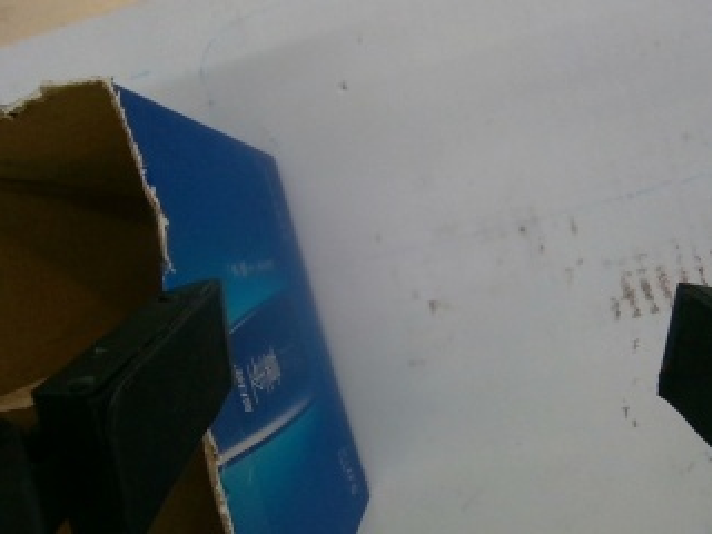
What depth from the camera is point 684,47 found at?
0.905 ft

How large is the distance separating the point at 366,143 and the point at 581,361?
20.2 centimetres

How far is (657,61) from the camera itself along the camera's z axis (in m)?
0.280

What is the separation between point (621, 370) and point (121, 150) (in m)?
0.318

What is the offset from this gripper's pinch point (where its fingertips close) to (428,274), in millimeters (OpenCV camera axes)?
(29, -2, 208)

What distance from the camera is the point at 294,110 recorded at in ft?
1.078

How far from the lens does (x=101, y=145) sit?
0.763 ft

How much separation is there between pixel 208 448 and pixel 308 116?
0.734ft

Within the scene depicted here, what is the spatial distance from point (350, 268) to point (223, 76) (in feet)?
0.513

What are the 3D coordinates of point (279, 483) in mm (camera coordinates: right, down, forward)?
(-34, 98, 221)

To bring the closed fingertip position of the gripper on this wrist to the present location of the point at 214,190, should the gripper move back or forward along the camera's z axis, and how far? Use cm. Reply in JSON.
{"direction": "forward", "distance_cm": 12.0}

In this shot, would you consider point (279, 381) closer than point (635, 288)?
Yes

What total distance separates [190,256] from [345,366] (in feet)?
0.558

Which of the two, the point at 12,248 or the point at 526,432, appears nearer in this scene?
the point at 12,248

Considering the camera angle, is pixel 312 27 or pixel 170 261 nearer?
pixel 170 261

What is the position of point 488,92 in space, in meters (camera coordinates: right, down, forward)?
(0.085, -0.112, 0.302)

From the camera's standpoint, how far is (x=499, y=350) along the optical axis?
1.032 ft

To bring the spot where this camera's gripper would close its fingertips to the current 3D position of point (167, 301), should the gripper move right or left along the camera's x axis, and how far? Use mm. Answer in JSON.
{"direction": "left", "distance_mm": 51}

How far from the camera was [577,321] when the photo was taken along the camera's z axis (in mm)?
303

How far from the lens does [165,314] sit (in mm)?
80

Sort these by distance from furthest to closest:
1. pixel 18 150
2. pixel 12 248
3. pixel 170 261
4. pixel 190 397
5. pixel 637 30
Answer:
pixel 637 30
pixel 12 248
pixel 18 150
pixel 170 261
pixel 190 397

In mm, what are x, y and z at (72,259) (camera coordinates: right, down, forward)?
(-149, -4, 267)

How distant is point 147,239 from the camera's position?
335mm

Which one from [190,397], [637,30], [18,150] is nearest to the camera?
[190,397]

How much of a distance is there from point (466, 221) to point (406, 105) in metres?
0.085

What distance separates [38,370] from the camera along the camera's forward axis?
0.233 m

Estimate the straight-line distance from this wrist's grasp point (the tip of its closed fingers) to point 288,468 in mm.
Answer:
158
